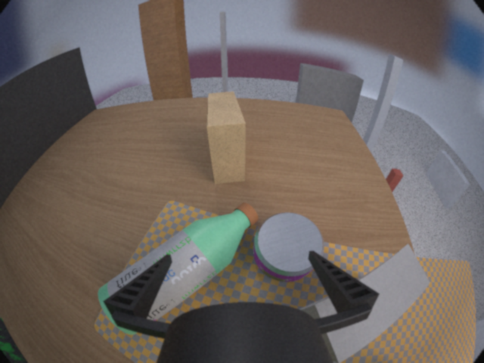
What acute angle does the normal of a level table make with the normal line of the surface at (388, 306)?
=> About 0°.
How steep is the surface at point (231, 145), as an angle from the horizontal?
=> About 90°.
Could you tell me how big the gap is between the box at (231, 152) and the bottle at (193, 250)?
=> About 0.08 metres.
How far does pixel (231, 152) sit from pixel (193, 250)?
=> About 0.16 metres.
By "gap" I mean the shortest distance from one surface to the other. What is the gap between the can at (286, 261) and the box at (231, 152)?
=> About 0.10 metres.
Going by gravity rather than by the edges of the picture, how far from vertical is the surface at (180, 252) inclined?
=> About 85°.
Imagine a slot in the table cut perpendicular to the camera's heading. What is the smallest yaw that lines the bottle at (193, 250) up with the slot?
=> About 45°.
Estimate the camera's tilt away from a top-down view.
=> About 45°.
